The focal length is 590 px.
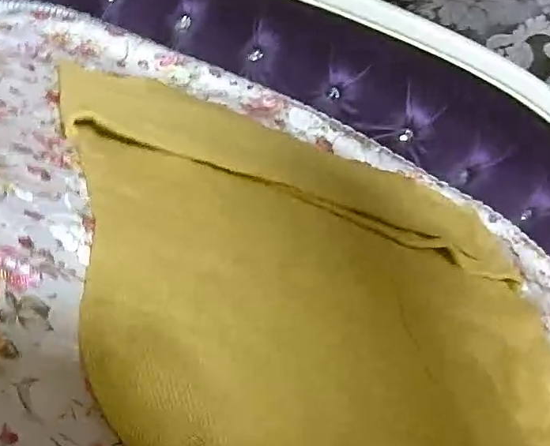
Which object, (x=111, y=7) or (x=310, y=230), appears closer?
(x=310, y=230)

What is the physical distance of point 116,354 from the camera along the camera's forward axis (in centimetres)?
18.7

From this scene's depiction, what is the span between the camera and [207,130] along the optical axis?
1.555ft

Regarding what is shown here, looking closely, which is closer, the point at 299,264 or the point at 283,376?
the point at 283,376

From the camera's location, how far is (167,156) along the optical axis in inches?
15.56

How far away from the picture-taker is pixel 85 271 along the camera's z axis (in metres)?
0.222

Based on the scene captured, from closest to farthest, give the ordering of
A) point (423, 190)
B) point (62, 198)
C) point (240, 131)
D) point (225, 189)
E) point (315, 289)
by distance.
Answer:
point (62, 198) → point (315, 289) → point (225, 189) → point (240, 131) → point (423, 190)

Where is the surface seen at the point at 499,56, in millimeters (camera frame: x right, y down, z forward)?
(282, -218, 684)

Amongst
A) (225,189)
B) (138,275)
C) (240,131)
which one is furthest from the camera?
(240,131)

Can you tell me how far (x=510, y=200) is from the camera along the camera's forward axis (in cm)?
69.7

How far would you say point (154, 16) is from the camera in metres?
0.667

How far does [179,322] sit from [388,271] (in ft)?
0.726

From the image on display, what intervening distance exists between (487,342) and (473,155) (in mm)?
342

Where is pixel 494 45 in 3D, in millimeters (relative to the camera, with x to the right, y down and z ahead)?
(279, -234, 691)

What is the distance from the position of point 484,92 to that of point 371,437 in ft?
1.829

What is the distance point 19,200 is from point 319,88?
0.487 m

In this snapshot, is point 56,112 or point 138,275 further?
point 56,112

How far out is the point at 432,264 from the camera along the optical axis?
0.476 metres

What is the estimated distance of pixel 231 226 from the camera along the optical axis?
0.339m

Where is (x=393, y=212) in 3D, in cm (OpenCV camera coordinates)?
(10.6, -1.1, 52.3)

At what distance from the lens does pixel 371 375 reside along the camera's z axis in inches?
10.95

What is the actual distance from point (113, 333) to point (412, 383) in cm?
16.8

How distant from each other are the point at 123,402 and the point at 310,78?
1.852ft
